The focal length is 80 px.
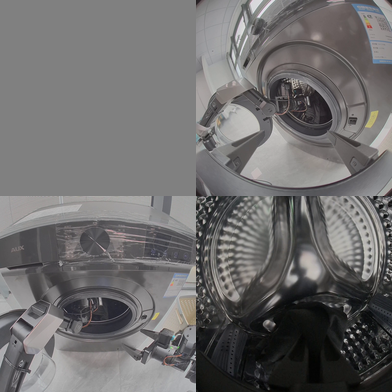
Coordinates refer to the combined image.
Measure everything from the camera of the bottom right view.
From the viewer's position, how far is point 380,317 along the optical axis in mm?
158

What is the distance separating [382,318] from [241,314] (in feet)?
1.298

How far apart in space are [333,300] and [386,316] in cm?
16.4

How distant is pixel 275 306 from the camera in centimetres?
19.4

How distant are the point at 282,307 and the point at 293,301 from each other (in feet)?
0.095

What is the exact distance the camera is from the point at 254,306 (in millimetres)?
197

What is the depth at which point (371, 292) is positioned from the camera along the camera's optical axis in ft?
0.655

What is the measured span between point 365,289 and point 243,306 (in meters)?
0.346

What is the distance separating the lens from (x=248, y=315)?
20.7 centimetres

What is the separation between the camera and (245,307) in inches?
7.98

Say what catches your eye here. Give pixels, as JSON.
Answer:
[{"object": "drum", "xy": [303, 259]}, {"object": "dark garment", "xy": [309, 320]}]

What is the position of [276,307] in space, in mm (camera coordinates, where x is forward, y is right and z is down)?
(195, -40, 33)

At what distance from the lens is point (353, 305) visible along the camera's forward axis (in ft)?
0.755

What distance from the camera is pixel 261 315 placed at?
0.660 feet

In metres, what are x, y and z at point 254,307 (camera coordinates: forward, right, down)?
(0.199, -0.097, 0.035)
